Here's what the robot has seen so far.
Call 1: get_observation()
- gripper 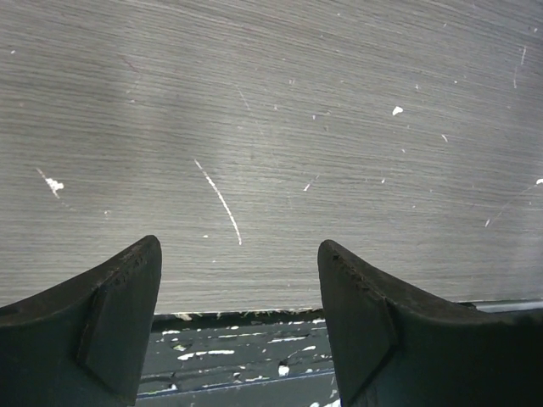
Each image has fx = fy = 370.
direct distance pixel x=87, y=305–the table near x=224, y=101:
21.0 cm
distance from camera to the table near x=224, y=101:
26.5 cm
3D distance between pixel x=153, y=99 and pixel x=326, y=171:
15.2 cm
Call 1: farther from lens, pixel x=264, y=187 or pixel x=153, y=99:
pixel x=264, y=187
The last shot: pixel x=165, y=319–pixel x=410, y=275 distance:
25.1 cm
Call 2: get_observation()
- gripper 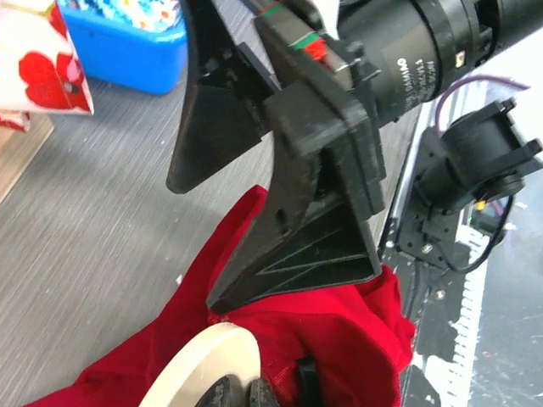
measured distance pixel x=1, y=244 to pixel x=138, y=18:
26.5 cm
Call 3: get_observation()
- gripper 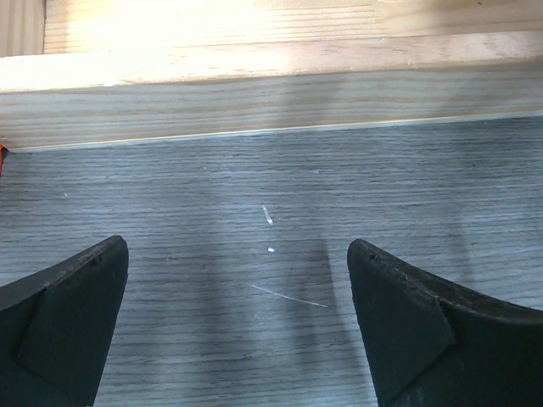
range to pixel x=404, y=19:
23.1 cm
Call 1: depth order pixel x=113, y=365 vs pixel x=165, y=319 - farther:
pixel x=165, y=319
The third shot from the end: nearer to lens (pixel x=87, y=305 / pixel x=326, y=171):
pixel x=87, y=305
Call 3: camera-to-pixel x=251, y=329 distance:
16.7 cm
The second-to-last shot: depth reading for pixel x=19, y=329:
33.2 cm
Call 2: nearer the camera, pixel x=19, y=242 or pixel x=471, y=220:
pixel x=19, y=242
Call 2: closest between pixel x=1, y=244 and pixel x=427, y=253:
pixel x=1, y=244
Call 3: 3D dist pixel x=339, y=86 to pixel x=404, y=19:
10.2 cm
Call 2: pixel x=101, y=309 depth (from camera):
35.0 cm
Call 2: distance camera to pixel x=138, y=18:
36.9 cm
